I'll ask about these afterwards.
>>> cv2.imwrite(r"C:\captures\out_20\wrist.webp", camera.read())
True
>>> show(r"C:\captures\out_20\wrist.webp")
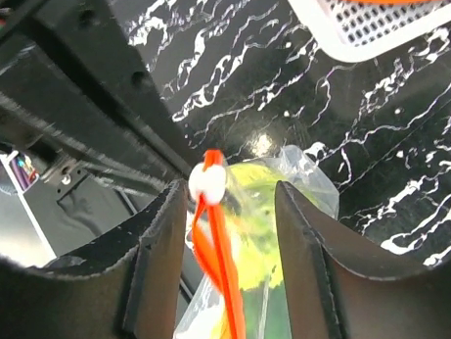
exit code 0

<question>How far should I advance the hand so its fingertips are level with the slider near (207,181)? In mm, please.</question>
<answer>10 mm.</answer>
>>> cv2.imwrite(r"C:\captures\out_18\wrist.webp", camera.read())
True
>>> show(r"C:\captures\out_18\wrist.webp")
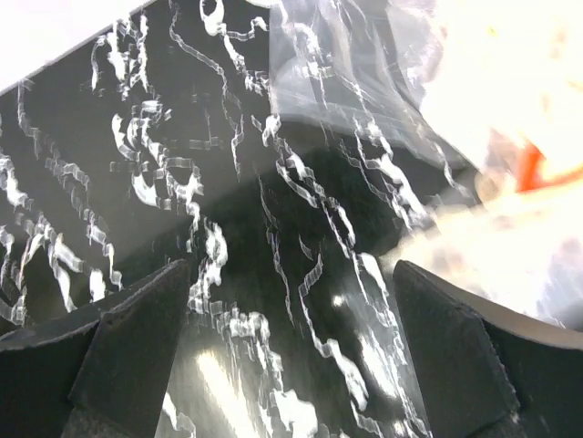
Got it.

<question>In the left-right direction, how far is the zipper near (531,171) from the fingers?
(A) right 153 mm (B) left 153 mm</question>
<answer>A</answer>
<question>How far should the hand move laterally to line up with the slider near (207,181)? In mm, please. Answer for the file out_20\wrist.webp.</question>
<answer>Left 10 mm.</answer>
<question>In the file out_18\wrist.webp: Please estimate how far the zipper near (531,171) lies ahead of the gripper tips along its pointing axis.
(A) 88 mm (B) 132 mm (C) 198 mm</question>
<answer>A</answer>
